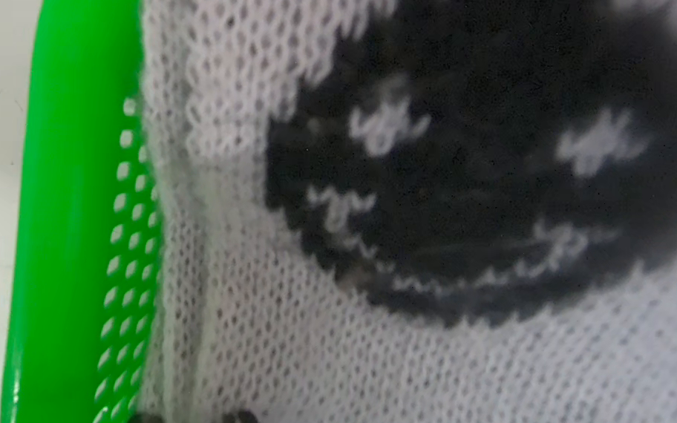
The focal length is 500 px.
Let me know the depth of the point at x=627, y=293.
(A) 21.4 cm
(B) 10.7 cm
(C) 15.1 cm
(D) 7.5 cm
-> (B)
depth from camera for the point at x=459, y=407
(A) 21.9 cm
(B) 11.0 cm
-> (B)
How far away does the point at x=546, y=357 sit from the point where this was shot?
(A) 11.0 cm
(B) 18.6 cm
-> (A)
How far from the camera would you say the point at x=621, y=17 is?
(A) 1.6 cm
(B) 4.9 cm
(C) 2.8 cm
(D) 8.4 cm
-> (D)
Find the distance between the point at x=624, y=393 and the camera.
(A) 11.3 cm
(B) 6.4 cm
(C) 3.6 cm
-> (A)
If I'm looking through this camera, how far away is the point at x=533, y=32?
(A) 8.2 cm
(B) 11.5 cm
(C) 4.2 cm
(D) 5.9 cm
-> (A)
How far apart are the point at x=38, y=112 and the point at x=459, y=407 in real space, point to point?
(A) 4.8 cm
(B) 20.0 cm
(C) 9.8 cm
-> (C)
What's the range from the camera to the point at x=38, y=112?
(A) 15.8 cm
(B) 8.7 cm
-> (B)
